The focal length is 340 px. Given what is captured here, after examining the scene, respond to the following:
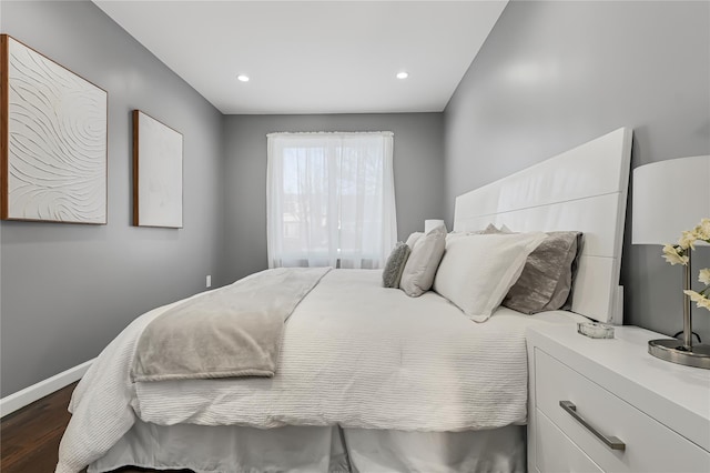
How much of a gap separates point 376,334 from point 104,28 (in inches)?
118

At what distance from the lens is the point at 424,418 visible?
1198mm

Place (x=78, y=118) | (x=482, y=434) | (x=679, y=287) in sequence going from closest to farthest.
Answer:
(x=679, y=287) < (x=482, y=434) < (x=78, y=118)

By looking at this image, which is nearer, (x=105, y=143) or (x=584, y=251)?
(x=584, y=251)

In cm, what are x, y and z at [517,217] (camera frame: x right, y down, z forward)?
(97, -12, 200)

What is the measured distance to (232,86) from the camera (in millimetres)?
3689

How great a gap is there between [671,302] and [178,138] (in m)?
3.85

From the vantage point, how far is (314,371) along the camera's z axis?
1.23 metres

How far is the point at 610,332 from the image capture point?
1077mm

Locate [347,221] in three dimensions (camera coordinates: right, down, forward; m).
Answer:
(-0.09, -0.20, 4.43)

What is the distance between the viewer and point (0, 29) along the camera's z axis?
178 cm

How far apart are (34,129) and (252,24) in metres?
1.60

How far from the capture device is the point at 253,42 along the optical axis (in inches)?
112

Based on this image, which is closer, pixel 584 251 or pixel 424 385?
pixel 424 385

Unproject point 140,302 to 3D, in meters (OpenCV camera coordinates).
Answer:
(-1.85, 0.57, 2.90)

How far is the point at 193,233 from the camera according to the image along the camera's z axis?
3.81 metres

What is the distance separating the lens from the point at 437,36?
2.73 metres

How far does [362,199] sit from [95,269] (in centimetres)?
287

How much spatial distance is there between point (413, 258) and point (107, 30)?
2816mm

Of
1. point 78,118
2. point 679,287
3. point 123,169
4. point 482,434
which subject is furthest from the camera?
point 123,169

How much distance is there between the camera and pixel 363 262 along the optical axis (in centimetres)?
440

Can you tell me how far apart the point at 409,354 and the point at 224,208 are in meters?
3.97

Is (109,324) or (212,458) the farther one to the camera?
(109,324)
